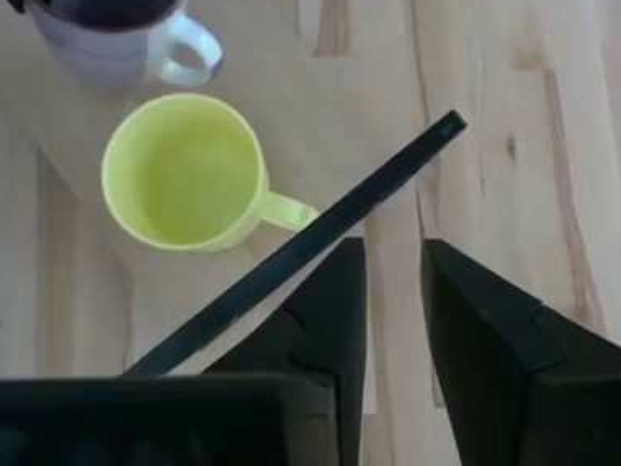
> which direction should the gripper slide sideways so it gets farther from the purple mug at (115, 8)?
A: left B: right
B
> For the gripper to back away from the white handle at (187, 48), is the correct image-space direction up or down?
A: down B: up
A
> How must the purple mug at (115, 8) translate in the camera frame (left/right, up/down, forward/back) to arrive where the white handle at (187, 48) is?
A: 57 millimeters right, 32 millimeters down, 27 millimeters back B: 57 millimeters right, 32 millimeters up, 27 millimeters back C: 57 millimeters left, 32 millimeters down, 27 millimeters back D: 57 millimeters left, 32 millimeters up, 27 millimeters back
A
